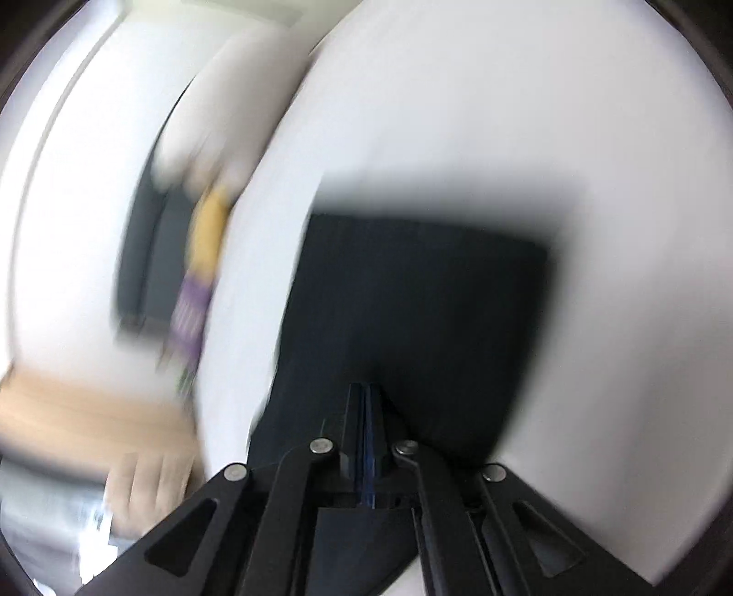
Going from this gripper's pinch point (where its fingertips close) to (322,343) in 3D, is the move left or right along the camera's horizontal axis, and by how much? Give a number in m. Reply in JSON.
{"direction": "left", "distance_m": 0.029}

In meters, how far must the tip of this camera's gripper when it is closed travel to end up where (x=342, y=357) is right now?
0.038

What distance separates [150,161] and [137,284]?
2.761 feet

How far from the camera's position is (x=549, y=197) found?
0.084 m

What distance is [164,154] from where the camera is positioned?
2.272 ft

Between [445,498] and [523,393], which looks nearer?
[445,498]

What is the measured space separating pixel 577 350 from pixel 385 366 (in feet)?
0.288

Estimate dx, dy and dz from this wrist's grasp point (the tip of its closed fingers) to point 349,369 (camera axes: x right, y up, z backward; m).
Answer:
(-0.010, 0.006, -0.026)

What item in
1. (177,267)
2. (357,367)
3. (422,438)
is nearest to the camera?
(422,438)

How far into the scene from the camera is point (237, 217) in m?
0.899

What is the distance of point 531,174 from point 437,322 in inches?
3.06

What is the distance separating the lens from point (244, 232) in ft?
2.138

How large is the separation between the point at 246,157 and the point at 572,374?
994 millimetres

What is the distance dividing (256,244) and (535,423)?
20.03 inches

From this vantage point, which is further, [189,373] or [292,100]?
[189,373]

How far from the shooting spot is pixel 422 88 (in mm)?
163

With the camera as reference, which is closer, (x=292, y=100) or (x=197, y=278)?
(x=292, y=100)

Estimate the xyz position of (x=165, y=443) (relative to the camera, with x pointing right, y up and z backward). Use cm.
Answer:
(-132.9, -85.1, -137.4)

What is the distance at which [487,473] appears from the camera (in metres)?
0.068

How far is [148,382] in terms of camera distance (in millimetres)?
1650

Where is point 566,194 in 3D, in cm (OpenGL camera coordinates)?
(7.6, 4.5, -7.9)

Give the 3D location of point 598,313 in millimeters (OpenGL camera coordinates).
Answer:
(74, 0, -66)

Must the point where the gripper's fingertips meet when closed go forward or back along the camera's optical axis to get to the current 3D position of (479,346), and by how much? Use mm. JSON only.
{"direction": "back", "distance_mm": 28}

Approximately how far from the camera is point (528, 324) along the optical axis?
0.088 metres

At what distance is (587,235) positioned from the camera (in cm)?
7.1

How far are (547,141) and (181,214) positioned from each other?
1.987m

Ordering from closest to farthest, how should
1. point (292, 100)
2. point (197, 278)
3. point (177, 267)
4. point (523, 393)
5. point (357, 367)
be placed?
1. point (523, 393)
2. point (357, 367)
3. point (292, 100)
4. point (197, 278)
5. point (177, 267)
